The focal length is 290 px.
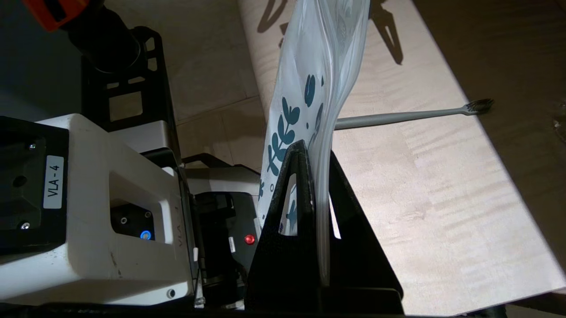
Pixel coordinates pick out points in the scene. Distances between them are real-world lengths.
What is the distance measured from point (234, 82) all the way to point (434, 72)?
1.02m

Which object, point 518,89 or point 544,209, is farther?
point 518,89

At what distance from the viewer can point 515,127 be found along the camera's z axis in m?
0.29

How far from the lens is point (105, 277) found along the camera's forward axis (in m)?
0.23

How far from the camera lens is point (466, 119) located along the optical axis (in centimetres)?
29.4

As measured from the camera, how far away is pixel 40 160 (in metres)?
0.20

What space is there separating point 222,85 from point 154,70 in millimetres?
715

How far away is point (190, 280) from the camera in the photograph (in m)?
0.41

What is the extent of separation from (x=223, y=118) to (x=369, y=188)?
0.98m

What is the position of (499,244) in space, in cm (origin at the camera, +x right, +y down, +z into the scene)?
(18.9, 7.7, 25.1)

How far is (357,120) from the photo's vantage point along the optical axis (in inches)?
11.72

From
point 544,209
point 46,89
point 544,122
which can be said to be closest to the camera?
point 544,209

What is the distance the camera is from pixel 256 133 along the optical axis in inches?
44.68

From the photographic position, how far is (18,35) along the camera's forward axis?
0.75m

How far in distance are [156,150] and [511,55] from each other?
1.627 feet

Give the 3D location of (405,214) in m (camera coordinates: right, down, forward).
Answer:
(0.113, 0.053, 0.267)

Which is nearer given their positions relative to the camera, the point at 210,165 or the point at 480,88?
the point at 480,88

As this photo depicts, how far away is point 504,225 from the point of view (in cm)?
25.6

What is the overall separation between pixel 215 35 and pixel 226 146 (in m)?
0.58

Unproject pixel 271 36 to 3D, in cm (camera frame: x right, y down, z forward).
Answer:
(-1.6, -15.0, 35.2)

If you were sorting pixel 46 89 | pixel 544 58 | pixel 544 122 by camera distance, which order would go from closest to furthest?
pixel 544 122, pixel 544 58, pixel 46 89

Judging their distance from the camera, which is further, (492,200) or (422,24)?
(422,24)

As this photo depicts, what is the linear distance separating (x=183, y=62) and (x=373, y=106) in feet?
3.98
